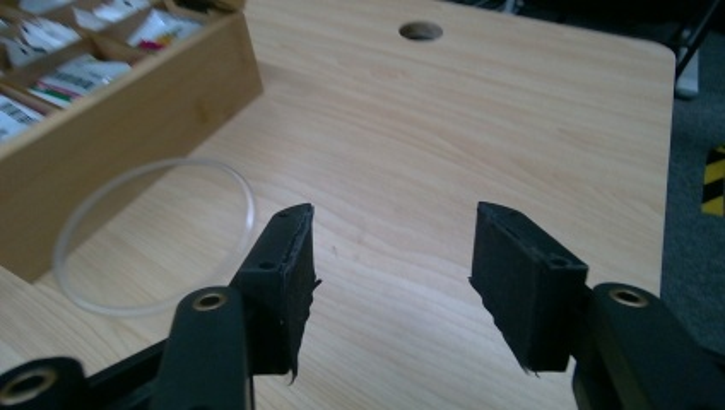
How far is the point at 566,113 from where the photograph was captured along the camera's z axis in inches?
12.60

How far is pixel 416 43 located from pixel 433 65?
0.151 ft

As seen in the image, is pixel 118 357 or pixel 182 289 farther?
pixel 182 289

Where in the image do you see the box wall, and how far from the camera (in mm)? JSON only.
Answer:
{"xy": [129, 110], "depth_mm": 239}

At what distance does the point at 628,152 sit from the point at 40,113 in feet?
1.346

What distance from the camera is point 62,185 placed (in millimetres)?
220

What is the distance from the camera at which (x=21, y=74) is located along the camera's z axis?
0.247 m

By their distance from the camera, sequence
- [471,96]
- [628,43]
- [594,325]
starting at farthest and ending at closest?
[628,43], [471,96], [594,325]

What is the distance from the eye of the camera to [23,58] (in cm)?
26.0

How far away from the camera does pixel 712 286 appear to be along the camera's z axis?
2.995 feet

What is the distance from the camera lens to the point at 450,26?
0.421 m

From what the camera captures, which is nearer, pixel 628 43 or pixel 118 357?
pixel 118 357

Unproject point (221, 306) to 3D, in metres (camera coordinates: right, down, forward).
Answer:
(-0.024, 0.018, 0.065)

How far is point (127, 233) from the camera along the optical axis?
250 mm

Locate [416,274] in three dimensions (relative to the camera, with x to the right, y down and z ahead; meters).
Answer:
(0.034, 0.042, 0.229)

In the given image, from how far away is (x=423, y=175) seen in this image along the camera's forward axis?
280mm

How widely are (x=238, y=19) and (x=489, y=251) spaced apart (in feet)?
0.936

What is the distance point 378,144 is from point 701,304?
103.1cm
